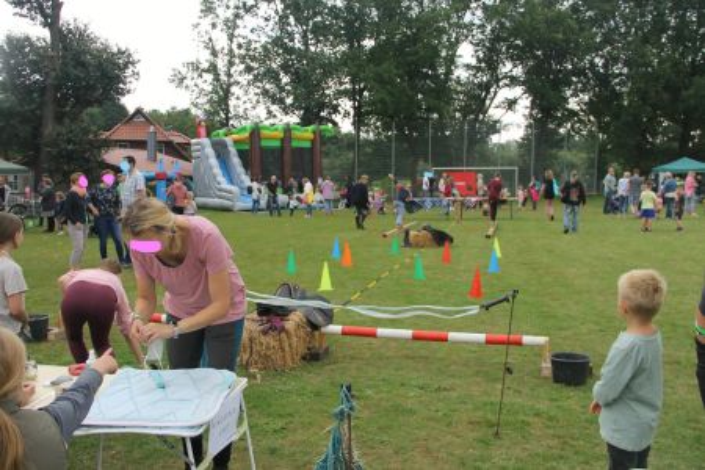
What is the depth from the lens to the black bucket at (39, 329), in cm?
727.3
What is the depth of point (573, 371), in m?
5.699
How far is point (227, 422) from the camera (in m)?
3.377
